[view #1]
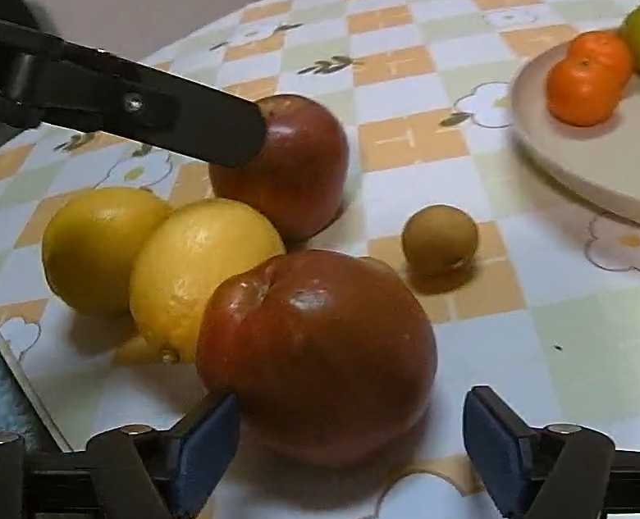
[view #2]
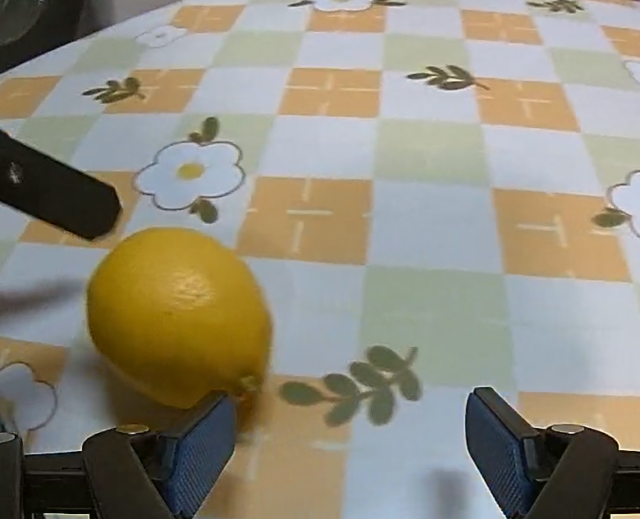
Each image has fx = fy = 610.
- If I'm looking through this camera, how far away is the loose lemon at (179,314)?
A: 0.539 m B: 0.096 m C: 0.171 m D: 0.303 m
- C
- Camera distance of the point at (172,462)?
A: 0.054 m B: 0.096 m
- B
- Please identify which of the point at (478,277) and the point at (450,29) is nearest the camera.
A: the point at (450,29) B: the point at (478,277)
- B
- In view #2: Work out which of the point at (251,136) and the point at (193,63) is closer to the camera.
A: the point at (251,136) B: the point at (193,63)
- A
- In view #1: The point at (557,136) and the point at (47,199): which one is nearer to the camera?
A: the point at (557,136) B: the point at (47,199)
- A
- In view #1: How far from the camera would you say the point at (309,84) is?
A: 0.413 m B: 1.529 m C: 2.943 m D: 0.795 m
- A
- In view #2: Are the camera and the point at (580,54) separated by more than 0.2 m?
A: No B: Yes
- B
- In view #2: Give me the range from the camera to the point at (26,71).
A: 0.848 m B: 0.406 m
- B
